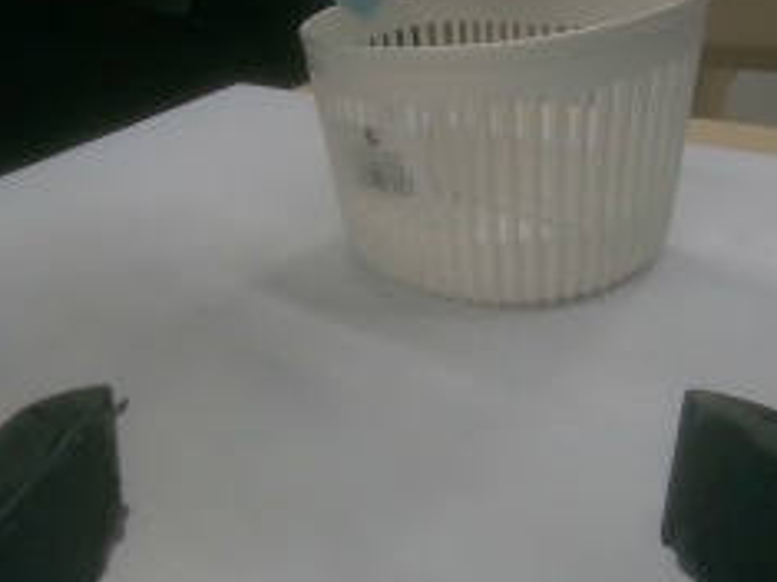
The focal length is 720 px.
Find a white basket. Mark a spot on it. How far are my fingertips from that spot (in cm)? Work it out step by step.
Where the fingertips would meet: pixel (382, 418), depth: about 11.2 cm
White basket: pixel (504, 94), depth: about 23.8 cm
Forward = object depth - fingertip depth = 23.8 - 11.2 = 12.6 cm
Right of the fingertips: about 5.0 cm
Down from the fingertips: about -10.0 cm
Total distance = sqrt(forward^2 + right^2 + down^2) = sqrt(12.6^2 + 5.0^2 + (-10.0)^2) = 16.8 cm
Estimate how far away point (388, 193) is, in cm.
28.3
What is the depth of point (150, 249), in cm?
39.3
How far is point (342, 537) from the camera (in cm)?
20.9
